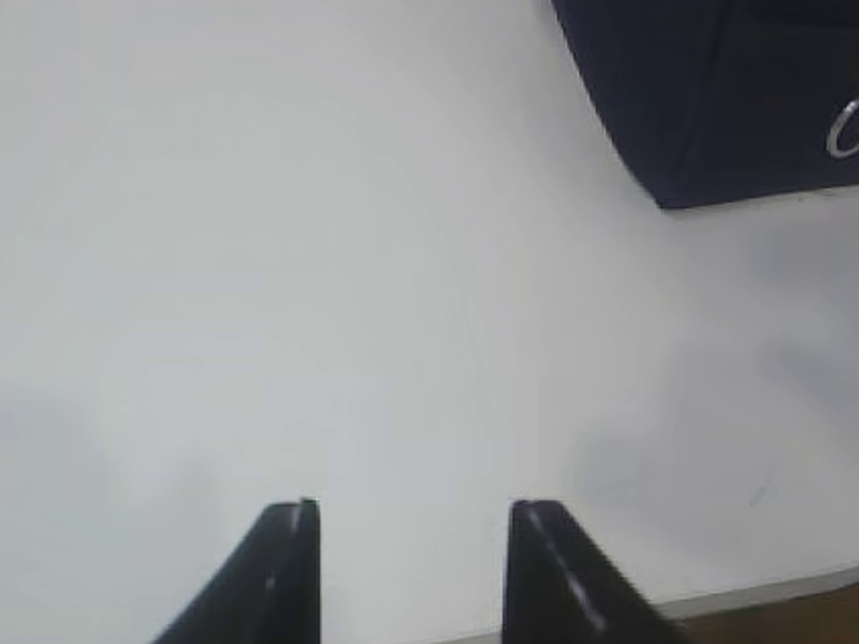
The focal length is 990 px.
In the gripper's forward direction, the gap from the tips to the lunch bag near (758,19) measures 9.8 in.
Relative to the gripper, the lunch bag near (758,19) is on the right.
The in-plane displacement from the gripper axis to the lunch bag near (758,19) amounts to 4.7 in to the right and 1.7 in up.
